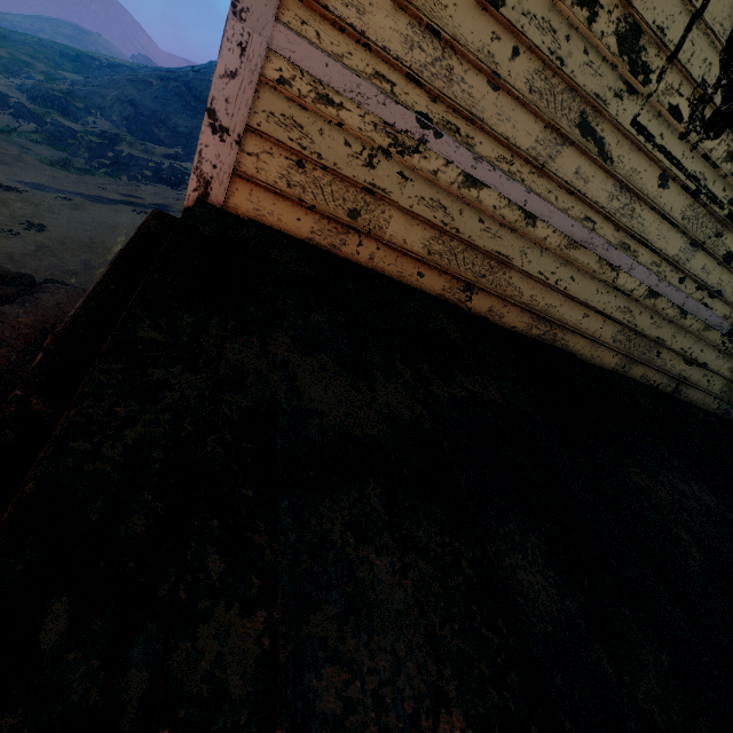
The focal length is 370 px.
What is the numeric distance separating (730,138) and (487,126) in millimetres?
1944

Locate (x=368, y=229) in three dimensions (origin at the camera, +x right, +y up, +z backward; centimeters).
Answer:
(1, 80, -214)

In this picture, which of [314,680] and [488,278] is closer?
[314,680]

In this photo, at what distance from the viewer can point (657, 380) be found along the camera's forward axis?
362cm

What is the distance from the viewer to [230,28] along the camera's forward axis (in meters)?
1.57

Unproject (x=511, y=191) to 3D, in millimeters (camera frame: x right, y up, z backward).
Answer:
(899, 1083, -2273)

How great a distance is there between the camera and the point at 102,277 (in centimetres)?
131

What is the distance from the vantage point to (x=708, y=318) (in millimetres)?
3369

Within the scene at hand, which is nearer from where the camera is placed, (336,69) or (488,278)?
(336,69)

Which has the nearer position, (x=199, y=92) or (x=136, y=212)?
(x=136, y=212)

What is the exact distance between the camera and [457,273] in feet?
7.99

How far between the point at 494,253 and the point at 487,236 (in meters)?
0.13

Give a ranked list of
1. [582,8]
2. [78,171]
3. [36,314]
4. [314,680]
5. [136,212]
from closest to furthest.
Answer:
[314,680] < [582,8] < [36,314] < [136,212] < [78,171]

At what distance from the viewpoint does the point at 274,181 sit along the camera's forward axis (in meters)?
1.90

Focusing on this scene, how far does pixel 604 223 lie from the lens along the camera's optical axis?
260 cm

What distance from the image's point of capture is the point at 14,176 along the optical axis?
49.6ft

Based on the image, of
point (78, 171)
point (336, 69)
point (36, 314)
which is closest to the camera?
point (336, 69)

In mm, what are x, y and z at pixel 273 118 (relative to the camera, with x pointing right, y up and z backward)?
(-452, 1201, -1775)

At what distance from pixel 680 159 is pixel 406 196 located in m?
2.03

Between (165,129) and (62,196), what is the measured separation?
2118cm

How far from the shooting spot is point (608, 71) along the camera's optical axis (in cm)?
213

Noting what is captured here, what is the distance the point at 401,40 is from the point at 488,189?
89 cm

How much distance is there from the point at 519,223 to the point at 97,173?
27768mm
